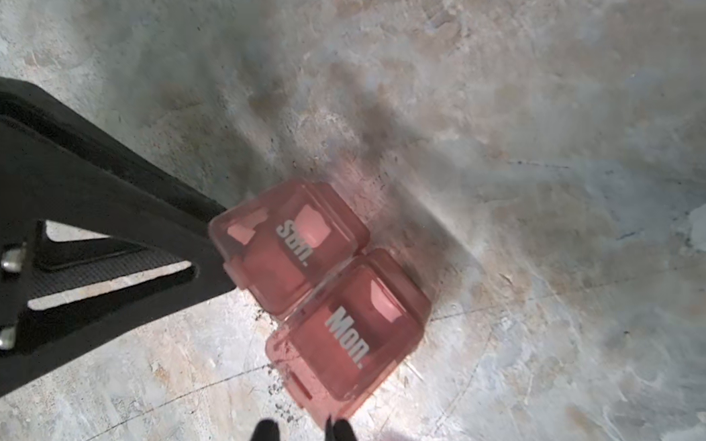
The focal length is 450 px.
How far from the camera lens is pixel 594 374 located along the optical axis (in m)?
0.145

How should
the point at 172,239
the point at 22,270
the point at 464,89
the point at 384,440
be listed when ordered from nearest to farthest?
the point at 22,270, the point at 172,239, the point at 464,89, the point at 384,440

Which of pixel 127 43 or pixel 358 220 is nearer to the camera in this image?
pixel 358 220

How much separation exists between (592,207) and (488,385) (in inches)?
2.34

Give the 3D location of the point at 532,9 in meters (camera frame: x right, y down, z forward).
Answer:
(0.050, -0.056, 0.134)

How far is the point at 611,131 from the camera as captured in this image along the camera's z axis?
134mm

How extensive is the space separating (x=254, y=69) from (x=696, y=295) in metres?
0.146

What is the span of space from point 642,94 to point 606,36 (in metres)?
0.017

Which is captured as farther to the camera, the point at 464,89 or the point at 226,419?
the point at 226,419

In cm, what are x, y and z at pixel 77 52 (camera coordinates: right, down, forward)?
(-12.6, -7.1, 18.6)

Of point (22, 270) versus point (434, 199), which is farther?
point (434, 199)

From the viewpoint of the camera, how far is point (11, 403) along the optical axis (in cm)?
23.4

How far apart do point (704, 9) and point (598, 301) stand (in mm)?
75

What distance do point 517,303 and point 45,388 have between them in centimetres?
23.0

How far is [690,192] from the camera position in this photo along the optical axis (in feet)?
0.432

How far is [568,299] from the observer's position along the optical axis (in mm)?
144

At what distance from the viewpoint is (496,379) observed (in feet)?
0.503

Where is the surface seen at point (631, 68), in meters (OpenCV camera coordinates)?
(0.073, -0.038, 0.131)

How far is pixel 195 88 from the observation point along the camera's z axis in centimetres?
17.0

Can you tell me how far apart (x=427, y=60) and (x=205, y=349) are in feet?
0.444

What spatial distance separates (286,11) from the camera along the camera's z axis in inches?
6.10

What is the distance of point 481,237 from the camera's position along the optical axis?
5.83 inches

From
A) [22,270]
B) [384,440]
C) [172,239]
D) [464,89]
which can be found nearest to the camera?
[22,270]
